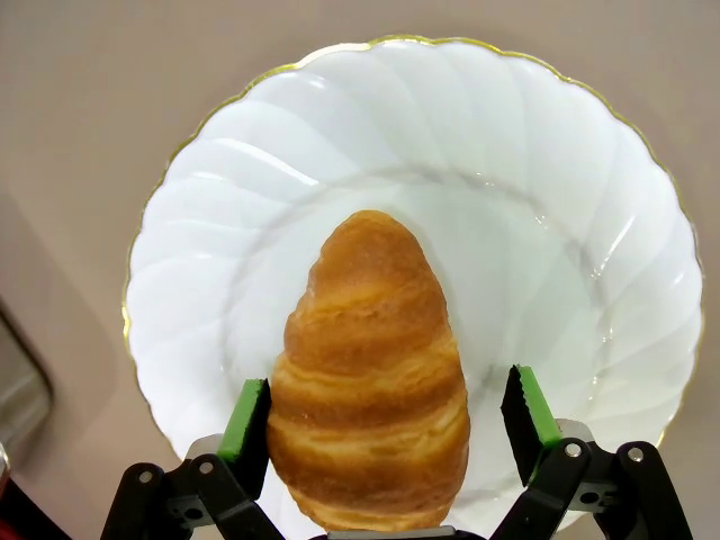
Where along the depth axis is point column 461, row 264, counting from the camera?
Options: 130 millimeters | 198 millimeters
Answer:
130 millimeters
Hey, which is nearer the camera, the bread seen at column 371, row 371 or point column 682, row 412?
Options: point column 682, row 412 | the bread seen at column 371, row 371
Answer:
the bread seen at column 371, row 371
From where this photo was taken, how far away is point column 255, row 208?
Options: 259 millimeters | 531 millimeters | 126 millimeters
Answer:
126 millimeters
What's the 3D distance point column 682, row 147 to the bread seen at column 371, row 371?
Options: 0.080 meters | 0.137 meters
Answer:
0.137 meters
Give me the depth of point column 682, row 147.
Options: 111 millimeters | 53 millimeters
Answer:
111 millimeters
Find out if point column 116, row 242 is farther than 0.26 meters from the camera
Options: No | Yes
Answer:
No
